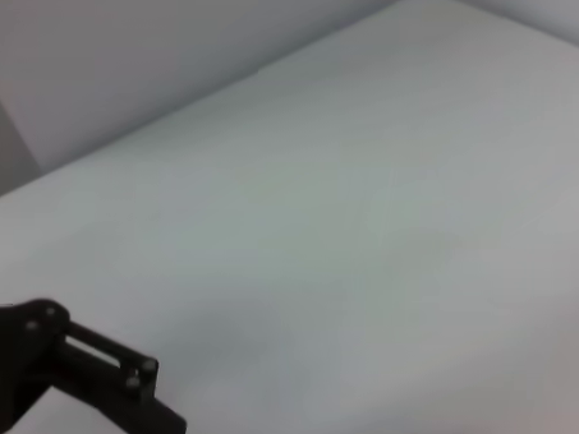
whats closer to the camera the spot at pixel x=100, y=111 or the spot at pixel x=371, y=119
the spot at pixel x=371, y=119

whats closer to the camera the spot at pixel x=235, y=317 or the spot at pixel x=283, y=174
the spot at pixel x=235, y=317

whats closer to the camera the spot at pixel x=30, y=289 or the spot at pixel x=423, y=360
the spot at pixel x=423, y=360

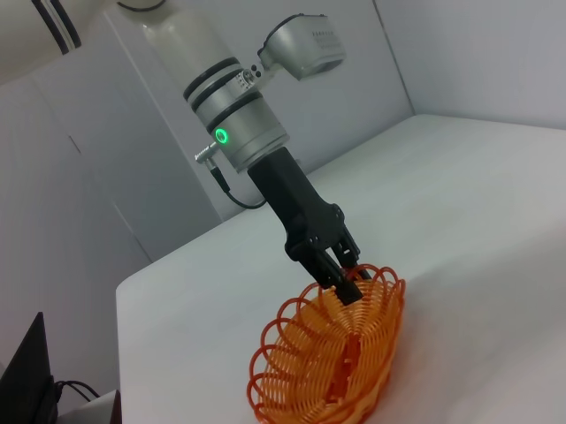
whats closer to the camera the spot at pixel x=84, y=241 or the spot at pixel x=398, y=177
the spot at pixel x=398, y=177

whats closer to the camera the spot at pixel x=424, y=60 or the spot at pixel x=41, y=249
the spot at pixel x=424, y=60

whats closer to the camera the spot at pixel x=110, y=359 or the spot at pixel x=282, y=196
the spot at pixel x=282, y=196

